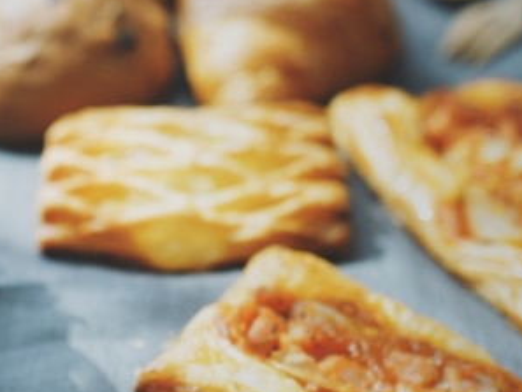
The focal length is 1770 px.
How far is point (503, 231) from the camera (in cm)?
49.1
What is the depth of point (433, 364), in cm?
43.2
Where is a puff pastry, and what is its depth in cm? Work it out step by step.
Location: (190, 185)
Edges: (39, 188), (345, 181)
Size in the image = sqrt((345 - 39)^2 + (188 - 181)^2) = 306 px
Actual size: about 8.7 cm
Distance from the camera = focal length * actual size / size in the image = 1770 * 8.7 / 306 = 50.3 cm
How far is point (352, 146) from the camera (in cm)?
53.1
